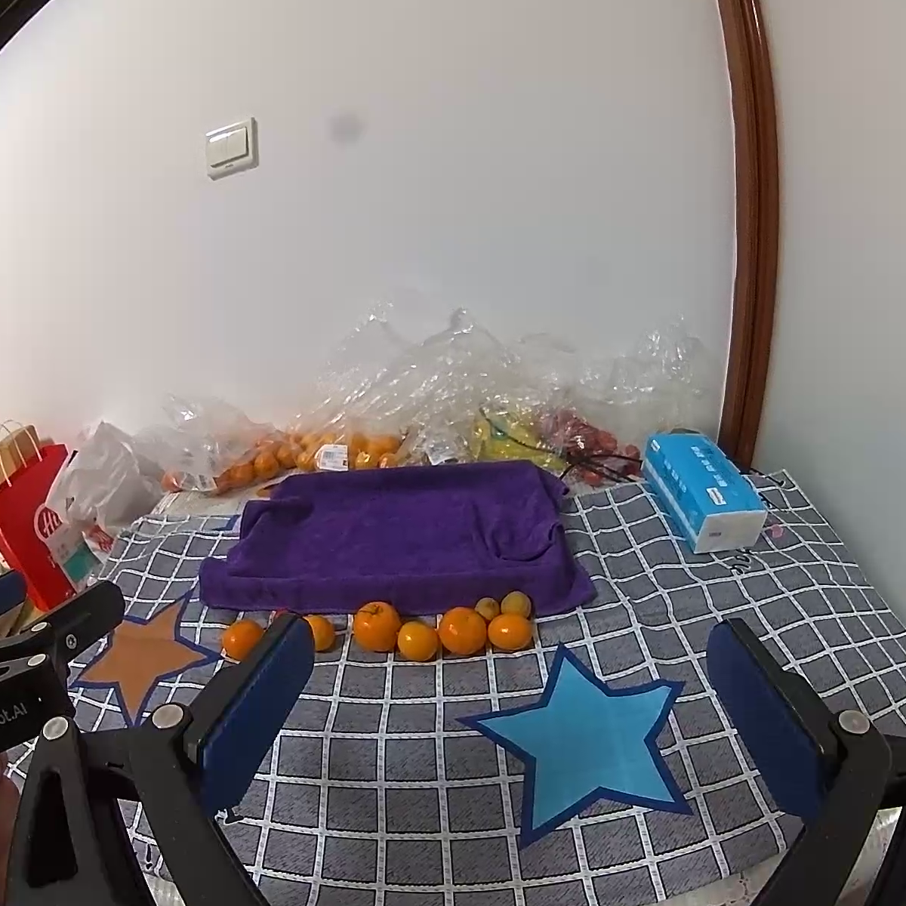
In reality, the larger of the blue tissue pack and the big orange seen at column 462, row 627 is the blue tissue pack.
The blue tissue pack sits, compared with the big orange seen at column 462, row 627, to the right in the photo.
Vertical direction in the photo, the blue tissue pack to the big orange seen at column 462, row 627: down.
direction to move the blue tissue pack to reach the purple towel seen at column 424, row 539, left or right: left
